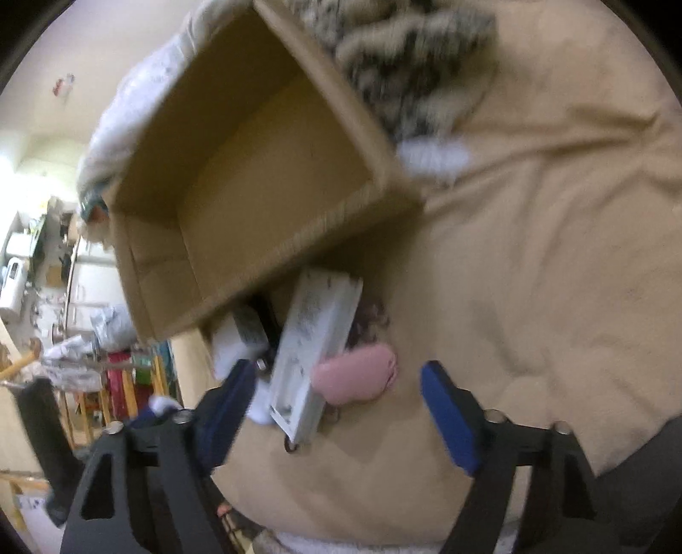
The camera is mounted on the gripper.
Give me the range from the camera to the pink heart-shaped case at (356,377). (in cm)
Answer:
Looks like 15.0 cm.
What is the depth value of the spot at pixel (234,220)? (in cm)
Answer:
24.7 cm.
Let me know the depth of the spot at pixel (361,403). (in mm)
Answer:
About 169 mm.
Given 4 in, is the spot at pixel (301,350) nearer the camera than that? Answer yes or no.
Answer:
No
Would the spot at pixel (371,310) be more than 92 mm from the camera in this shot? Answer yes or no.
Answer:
Yes
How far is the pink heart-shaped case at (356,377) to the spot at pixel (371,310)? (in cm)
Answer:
approx 4.6 cm
